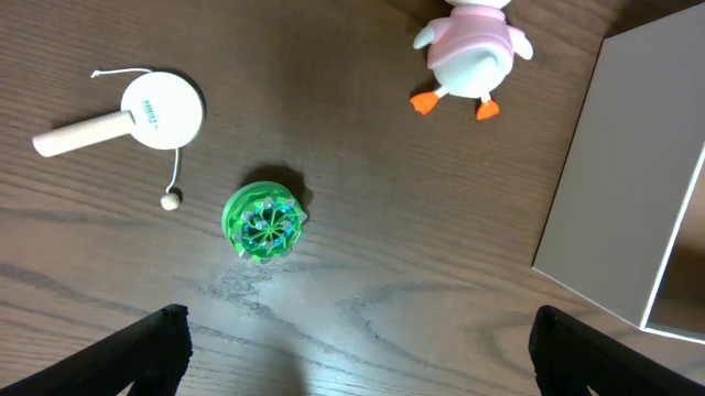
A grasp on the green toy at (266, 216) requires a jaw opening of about 48 mm.
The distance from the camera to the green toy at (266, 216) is 228 mm.
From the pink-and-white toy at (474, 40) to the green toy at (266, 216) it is 168 mm.
